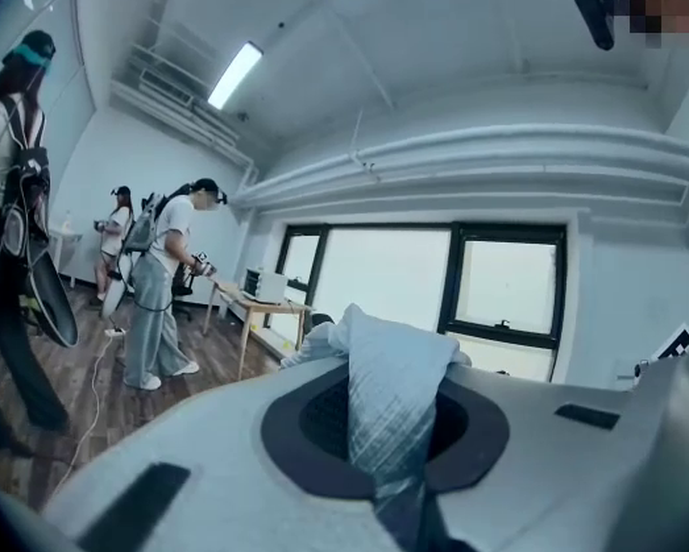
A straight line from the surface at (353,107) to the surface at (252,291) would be 8.1 feet long.
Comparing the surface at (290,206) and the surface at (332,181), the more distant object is the surface at (290,206).
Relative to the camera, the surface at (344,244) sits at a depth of 7.9 feet.
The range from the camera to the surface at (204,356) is 5.9 feet.
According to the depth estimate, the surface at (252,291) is 5.7 feet from the camera.
